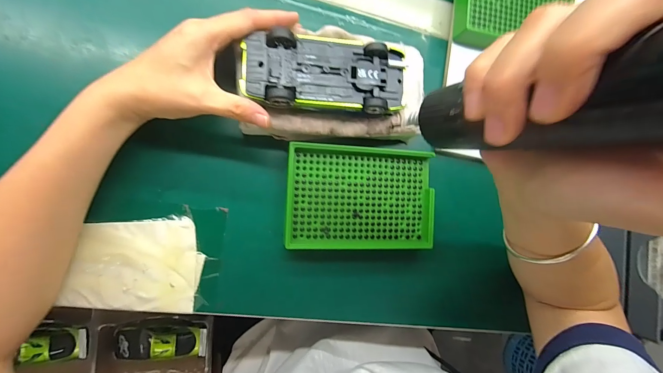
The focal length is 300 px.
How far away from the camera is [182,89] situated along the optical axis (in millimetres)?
202

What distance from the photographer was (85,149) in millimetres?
198

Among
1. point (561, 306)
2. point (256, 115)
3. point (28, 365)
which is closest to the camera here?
point (256, 115)

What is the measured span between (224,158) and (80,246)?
0.418ft

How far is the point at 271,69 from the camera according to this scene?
21.9 centimetres

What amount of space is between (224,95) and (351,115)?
103 millimetres

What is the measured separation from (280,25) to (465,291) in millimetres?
312

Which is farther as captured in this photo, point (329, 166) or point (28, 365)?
point (28, 365)

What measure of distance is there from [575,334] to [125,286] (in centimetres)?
35.5

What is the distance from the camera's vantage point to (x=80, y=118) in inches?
7.61

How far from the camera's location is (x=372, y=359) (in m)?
0.343

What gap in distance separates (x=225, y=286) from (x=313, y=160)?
134 millimetres

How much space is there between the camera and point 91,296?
9.26 inches

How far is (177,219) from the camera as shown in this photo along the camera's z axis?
0.251 meters

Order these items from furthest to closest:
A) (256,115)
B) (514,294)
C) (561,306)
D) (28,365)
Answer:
(28,365)
(514,294)
(561,306)
(256,115)

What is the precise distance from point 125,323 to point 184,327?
3.40 inches

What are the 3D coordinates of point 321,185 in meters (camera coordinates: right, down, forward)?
(-0.009, -0.001, 0.267)

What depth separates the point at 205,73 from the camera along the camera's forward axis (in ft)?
0.682

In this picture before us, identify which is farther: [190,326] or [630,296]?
[190,326]

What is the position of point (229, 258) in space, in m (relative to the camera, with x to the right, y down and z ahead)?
(-0.090, 0.063, 0.261)

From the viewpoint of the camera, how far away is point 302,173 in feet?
0.867

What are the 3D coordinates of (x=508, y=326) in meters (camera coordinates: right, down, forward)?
(0.182, 0.143, 0.305)

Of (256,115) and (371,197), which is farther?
(371,197)
